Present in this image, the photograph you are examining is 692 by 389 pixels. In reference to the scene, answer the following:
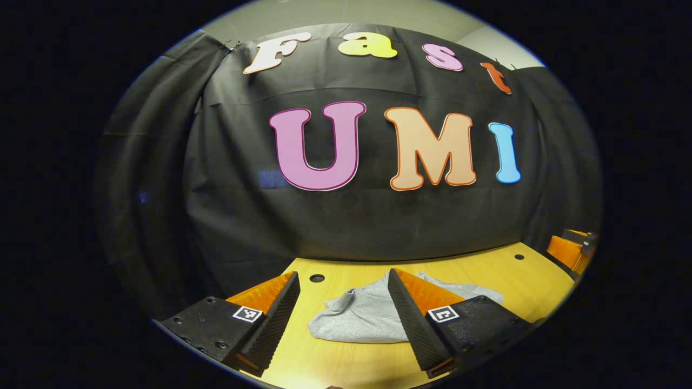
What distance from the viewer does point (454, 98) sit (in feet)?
1.46

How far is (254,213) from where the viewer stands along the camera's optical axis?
1.795 ft

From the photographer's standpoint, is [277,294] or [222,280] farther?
[222,280]

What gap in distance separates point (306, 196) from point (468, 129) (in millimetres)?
629

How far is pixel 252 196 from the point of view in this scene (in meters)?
0.53

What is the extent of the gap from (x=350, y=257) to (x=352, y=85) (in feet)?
2.23

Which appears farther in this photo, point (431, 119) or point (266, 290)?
point (431, 119)

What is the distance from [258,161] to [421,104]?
585mm

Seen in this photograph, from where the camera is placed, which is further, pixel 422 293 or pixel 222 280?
pixel 222 280

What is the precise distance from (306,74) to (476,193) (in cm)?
76.1

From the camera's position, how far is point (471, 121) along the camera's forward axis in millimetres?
450

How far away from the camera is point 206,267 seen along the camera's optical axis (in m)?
0.49

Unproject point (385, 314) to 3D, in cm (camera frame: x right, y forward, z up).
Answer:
(10.2, 34.1, -34.1)

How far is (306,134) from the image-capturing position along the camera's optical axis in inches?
19.37

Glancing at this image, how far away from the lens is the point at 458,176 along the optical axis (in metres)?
0.48

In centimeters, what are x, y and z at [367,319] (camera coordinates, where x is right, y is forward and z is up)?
(5.4, 32.4, -34.3)

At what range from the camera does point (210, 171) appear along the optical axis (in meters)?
0.47

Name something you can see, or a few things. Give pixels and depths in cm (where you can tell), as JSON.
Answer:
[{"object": "grey zip-neck garment", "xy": [363, 319], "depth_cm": 32.8}, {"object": "black cloth wall", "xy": [346, 216], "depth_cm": 55.0}, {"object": "yellow wooden table", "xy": [346, 367]}]
